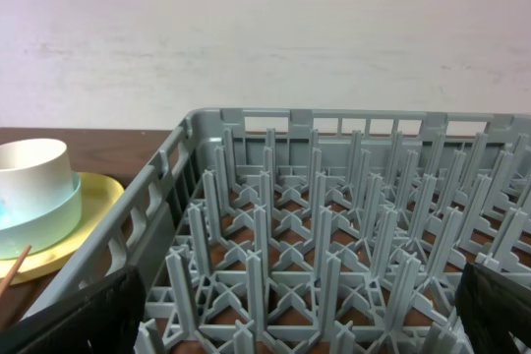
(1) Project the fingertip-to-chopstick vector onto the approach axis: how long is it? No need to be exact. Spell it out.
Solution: fifteen centimetres
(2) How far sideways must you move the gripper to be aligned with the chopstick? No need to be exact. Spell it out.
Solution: left: twenty-four centimetres
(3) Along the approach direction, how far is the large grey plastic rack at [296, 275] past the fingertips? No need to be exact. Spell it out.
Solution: sixteen centimetres
